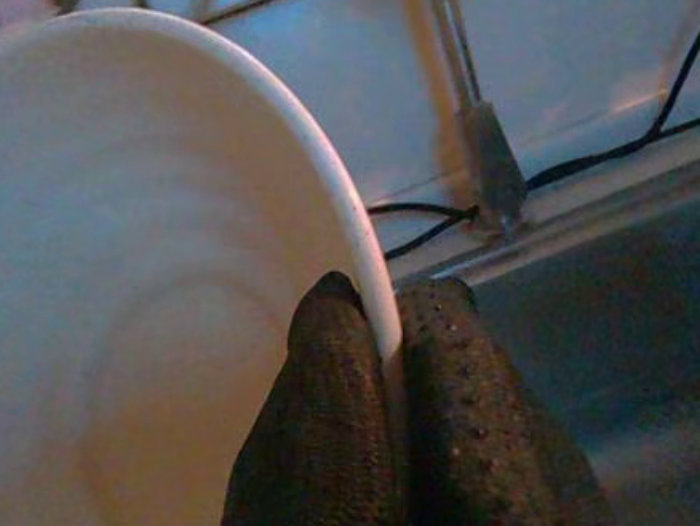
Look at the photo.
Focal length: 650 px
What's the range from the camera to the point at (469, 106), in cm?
42.2cm
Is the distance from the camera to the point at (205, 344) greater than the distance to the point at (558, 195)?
No
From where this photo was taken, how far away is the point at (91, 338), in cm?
16.1cm
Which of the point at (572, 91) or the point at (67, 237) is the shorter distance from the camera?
The point at (67, 237)
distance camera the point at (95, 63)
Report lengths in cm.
12.2cm
